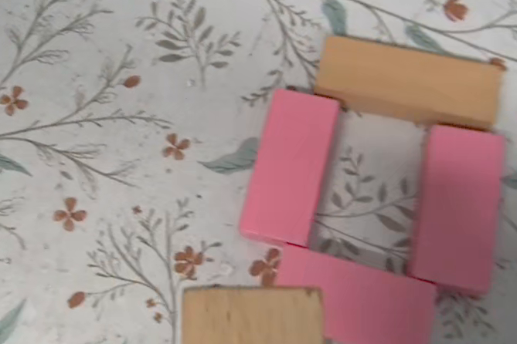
Suppose a camera move to centre the pink crossbar at column 378, row 307 is too large. Which side of centre will the pink crossbar at column 378, row 307 end up on, right or left? Left
Rotating the image by a half turn, which half holds the pink crossbar at column 378, row 307, left or right? Left
